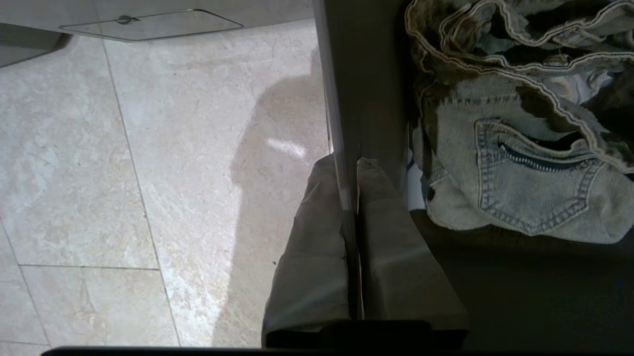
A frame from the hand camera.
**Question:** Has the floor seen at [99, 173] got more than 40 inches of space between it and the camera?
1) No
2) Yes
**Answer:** 1

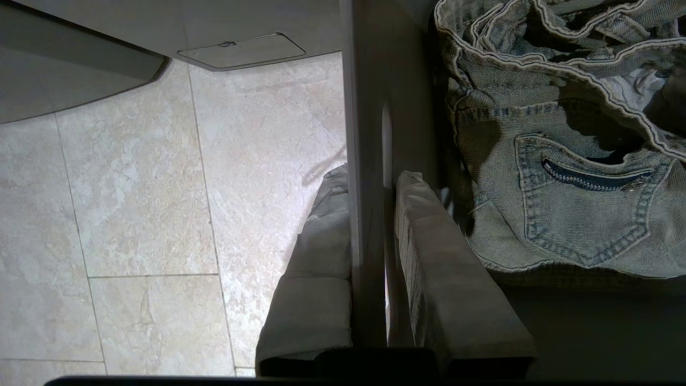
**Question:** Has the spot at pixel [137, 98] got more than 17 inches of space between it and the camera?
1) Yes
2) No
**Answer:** 1

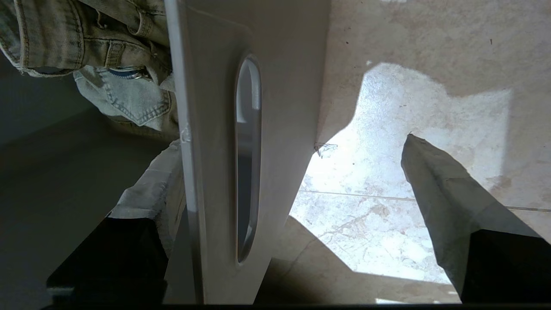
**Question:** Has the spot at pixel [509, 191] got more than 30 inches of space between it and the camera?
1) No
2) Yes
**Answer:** 1

